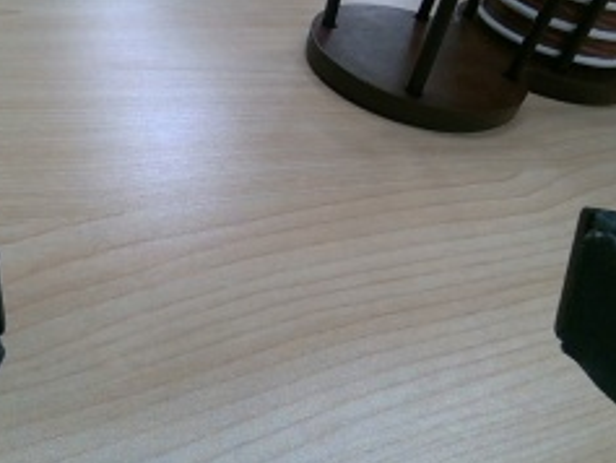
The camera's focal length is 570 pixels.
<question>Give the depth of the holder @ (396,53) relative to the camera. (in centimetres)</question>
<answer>27.9 centimeters.</answer>
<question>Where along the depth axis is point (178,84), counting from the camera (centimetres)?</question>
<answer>23.5 centimeters.</answer>
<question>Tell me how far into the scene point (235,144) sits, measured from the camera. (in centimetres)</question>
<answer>21.4 centimeters.</answer>
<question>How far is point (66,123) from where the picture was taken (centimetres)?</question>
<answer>19.7 centimeters.</answer>
